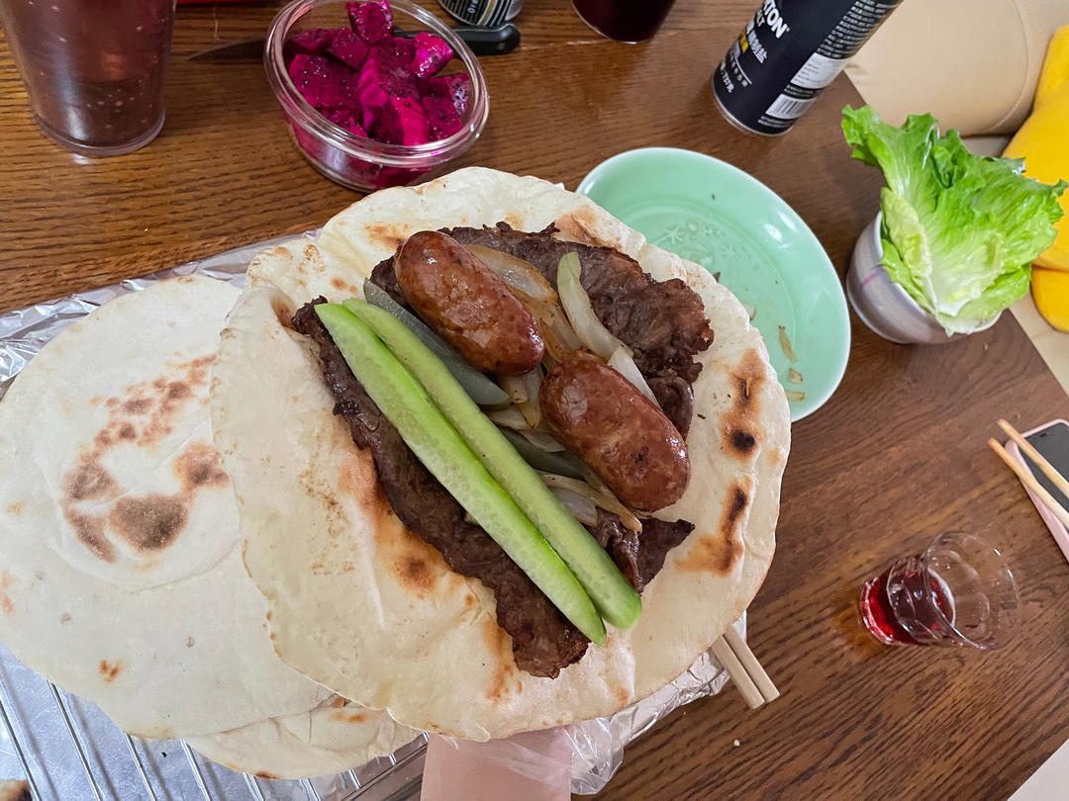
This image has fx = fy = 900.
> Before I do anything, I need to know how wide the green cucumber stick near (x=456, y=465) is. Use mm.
Approximately 13 mm.
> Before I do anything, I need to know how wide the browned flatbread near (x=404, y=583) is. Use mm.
Approximately 195 mm.
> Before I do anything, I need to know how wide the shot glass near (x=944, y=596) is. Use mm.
Approximately 56 mm.
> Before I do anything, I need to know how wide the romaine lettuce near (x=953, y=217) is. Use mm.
Approximately 105 mm.
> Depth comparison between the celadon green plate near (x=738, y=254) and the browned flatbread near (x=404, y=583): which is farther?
The celadon green plate is farther.
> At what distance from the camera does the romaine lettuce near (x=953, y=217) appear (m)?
It's about 0.552 m away.
